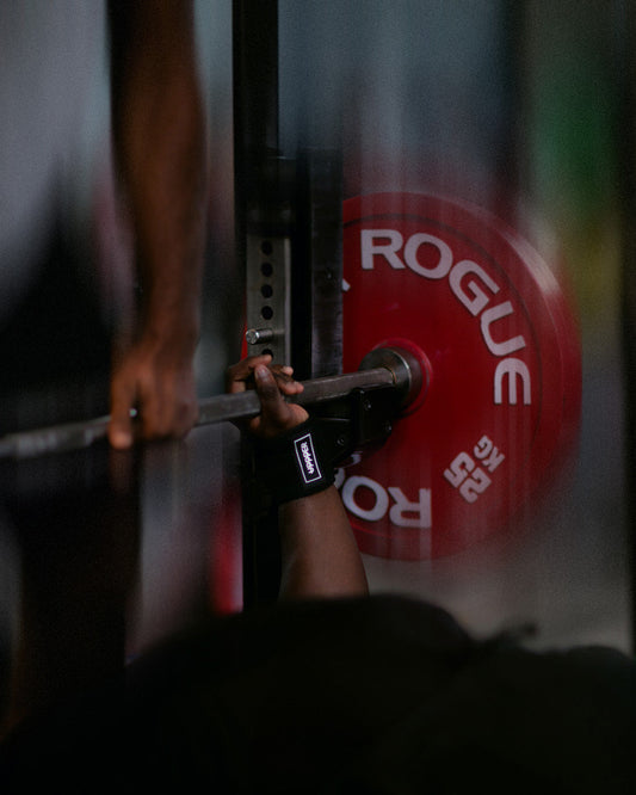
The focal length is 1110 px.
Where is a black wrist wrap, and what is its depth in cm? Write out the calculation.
Pixel: (294, 463)
Opposite edges: (265, 485), (323, 441)
Apparent span = sqrt((323 - 265)**2 + (485 - 441)**2) = 73 px
Actual span ~ 7.8 cm
Depth = focal length * actual span / apparent span = 1110 * 7.8 / 73 = 118.6 cm
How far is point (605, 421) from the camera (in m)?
1.05
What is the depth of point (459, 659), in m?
0.90
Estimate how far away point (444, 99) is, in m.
1.05
